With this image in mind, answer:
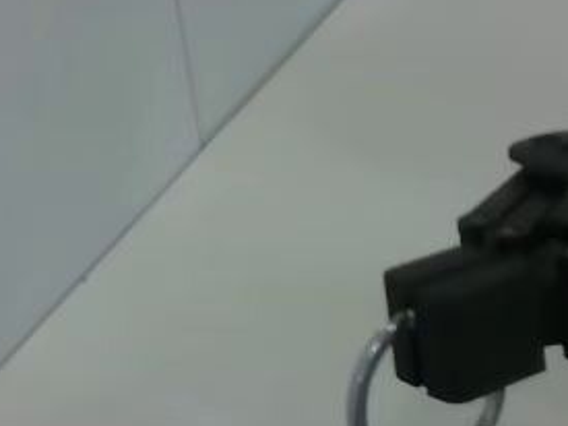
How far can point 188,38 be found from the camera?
593mm

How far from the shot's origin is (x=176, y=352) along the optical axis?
0.548 m

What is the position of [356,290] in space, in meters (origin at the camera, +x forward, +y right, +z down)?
(0.573, 0.033, 0.035)

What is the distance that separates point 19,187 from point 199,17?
139 mm

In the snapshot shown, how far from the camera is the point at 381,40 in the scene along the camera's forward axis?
2.379ft

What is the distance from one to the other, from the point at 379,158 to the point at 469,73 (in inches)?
3.50

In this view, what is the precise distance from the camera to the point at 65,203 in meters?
0.540

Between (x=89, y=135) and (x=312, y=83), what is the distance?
186 mm

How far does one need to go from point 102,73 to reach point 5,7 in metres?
0.076

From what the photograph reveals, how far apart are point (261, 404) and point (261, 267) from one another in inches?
3.28

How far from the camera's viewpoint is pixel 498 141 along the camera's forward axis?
25.53 inches

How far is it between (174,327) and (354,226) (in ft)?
0.345

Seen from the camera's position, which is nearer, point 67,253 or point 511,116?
point 67,253

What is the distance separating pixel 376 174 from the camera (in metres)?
0.634

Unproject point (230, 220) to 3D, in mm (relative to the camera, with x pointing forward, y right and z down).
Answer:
(613, -26, 3)

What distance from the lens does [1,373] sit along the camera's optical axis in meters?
0.541

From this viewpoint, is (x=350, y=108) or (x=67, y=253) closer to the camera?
(x=67, y=253)

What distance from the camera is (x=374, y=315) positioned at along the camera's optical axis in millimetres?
559

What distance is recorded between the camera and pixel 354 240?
0.599m

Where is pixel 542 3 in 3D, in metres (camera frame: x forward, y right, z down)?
(0.748, 0.149, -0.121)
